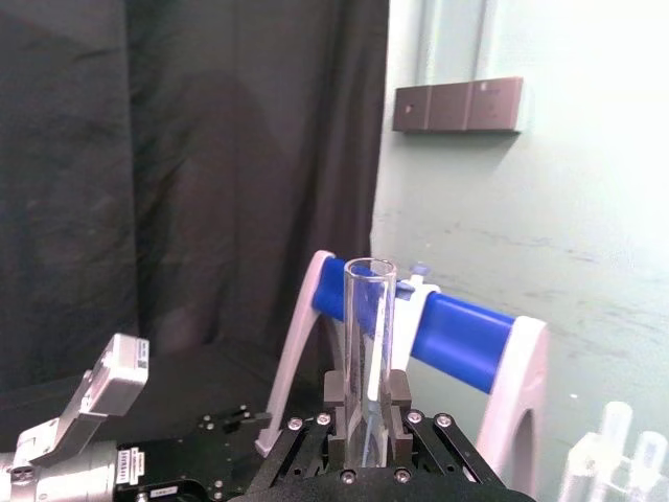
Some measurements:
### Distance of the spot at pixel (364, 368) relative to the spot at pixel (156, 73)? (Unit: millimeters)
around 681 mm

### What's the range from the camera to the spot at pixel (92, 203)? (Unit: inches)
around 25.3 in

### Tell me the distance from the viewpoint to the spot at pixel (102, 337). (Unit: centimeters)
around 71.1 cm

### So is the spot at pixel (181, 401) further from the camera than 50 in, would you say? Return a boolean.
false

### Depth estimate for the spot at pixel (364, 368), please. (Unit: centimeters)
around 13.8 cm

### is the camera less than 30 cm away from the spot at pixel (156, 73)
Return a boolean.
false

